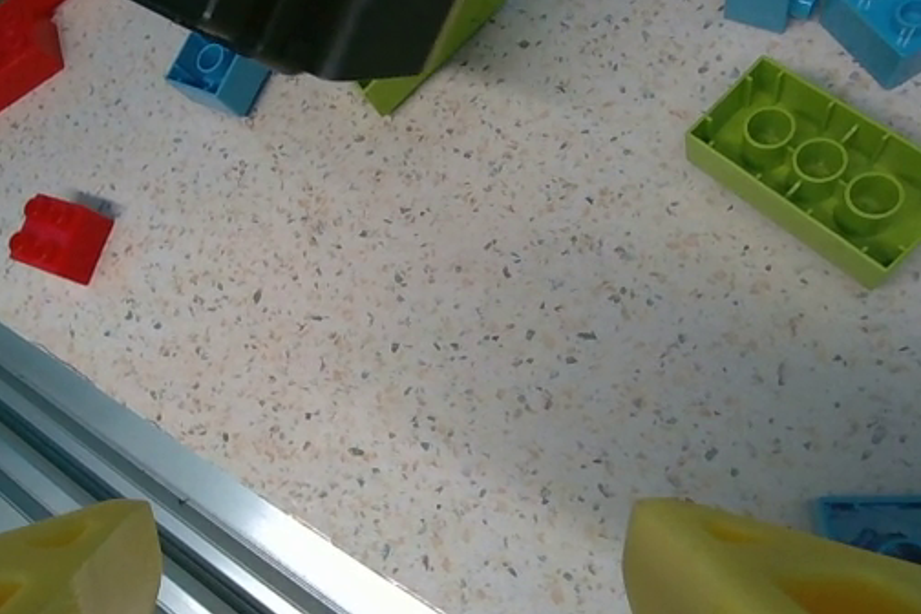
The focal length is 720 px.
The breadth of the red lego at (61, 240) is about 3.4 centimeters.
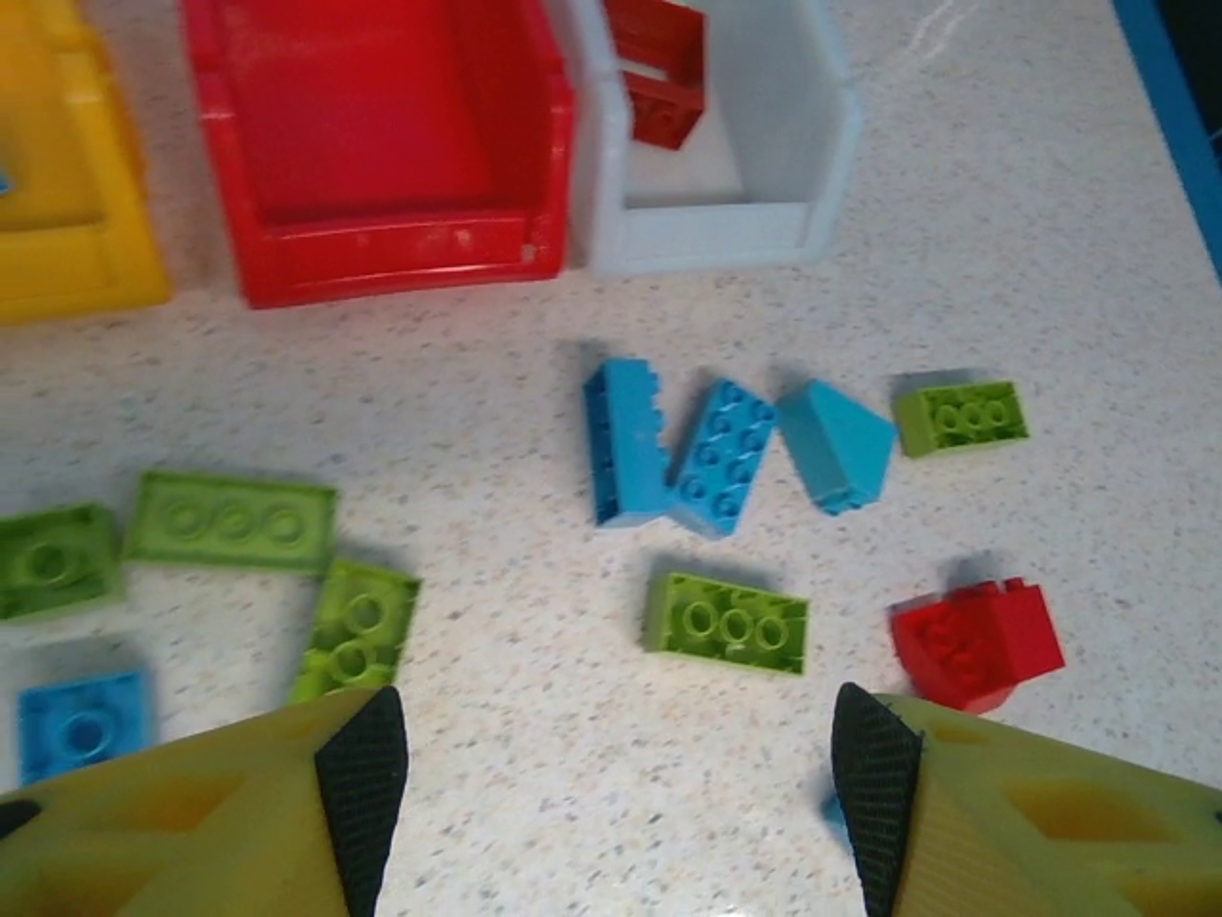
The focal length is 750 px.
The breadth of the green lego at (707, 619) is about 3.0 centimeters.
